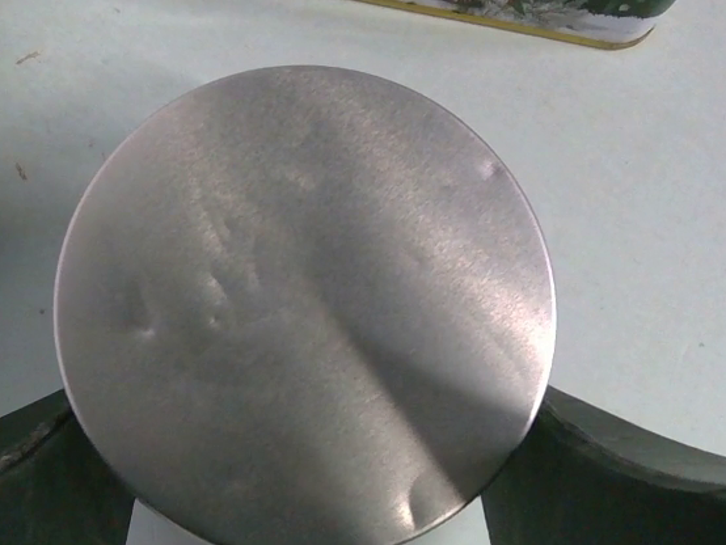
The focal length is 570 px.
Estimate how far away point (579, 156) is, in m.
0.167
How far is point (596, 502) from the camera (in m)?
0.079
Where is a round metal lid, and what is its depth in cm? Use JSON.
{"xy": [307, 316], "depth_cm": 8.8}
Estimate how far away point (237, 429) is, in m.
0.084
